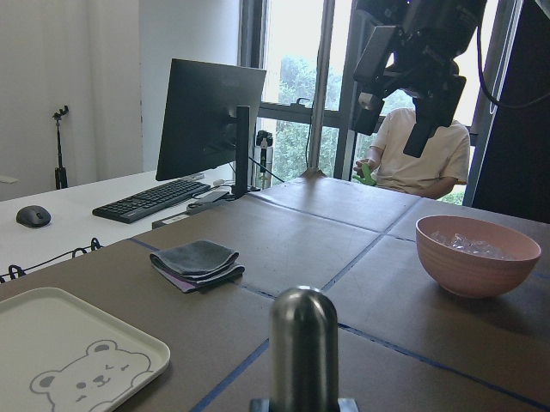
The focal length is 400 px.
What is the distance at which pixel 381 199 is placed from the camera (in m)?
1.20

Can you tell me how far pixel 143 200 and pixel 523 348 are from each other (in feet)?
3.58

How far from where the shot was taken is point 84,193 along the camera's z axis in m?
1.38

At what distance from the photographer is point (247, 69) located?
1.27m

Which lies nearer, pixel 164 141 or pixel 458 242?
pixel 458 242

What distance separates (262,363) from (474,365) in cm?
27.1

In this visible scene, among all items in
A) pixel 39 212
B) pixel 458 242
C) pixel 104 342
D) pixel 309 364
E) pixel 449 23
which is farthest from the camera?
pixel 39 212

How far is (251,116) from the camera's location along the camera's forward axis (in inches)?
53.97

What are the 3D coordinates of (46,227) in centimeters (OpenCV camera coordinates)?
(-61.9, 5.1, 108.0)

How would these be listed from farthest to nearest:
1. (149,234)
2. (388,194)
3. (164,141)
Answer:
(388,194) > (164,141) > (149,234)

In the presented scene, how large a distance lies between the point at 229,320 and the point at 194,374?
4.46 inches

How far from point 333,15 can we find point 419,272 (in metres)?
0.90

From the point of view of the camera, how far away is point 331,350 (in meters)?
0.13

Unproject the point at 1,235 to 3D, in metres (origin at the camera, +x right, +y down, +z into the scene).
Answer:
(-0.693, 0.069, 1.007)

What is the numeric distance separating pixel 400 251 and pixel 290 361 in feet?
2.50

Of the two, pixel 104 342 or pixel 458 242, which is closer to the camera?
pixel 104 342

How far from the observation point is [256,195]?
1.15m

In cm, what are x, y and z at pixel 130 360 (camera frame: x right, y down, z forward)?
(-17.0, 17.9, 46.7)

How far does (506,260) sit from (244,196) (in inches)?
27.39

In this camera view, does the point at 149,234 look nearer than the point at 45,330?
No

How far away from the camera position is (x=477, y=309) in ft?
2.10

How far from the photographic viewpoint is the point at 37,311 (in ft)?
1.79

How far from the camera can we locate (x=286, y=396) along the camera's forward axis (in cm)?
12.3
